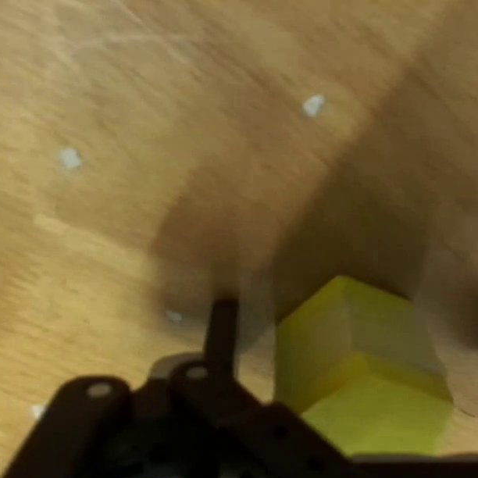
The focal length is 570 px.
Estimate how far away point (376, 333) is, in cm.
13.5
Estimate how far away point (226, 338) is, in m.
0.14
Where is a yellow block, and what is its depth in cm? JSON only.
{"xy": [366, 370], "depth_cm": 12.1}
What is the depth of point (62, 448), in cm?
9.4
